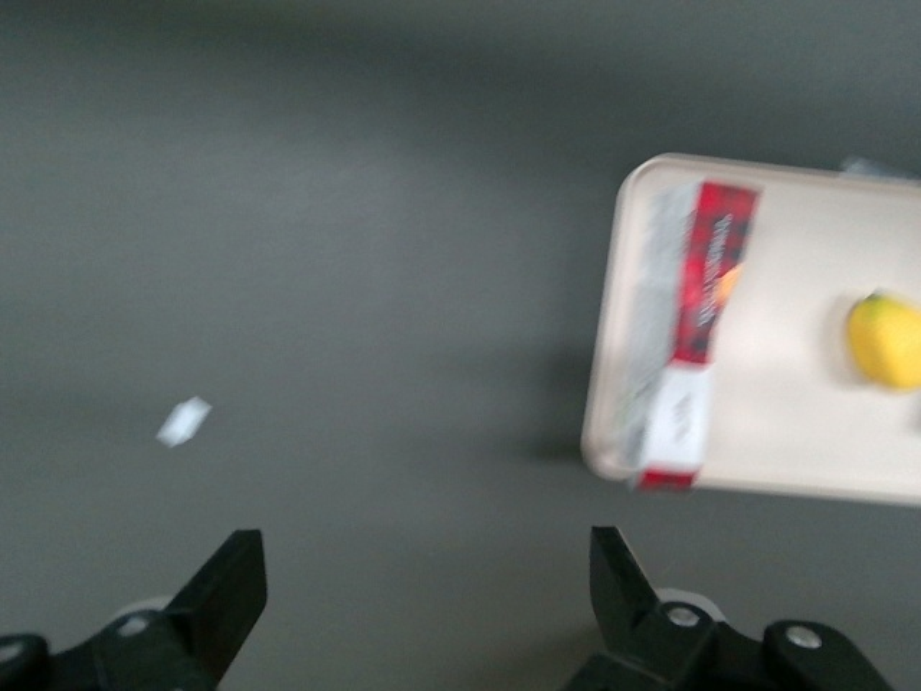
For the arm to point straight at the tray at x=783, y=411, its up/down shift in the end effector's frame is 5.2 cm down.
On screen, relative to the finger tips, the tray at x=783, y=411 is higher.
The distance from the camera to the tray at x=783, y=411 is 48.6 cm.
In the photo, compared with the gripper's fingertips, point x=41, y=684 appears lower.
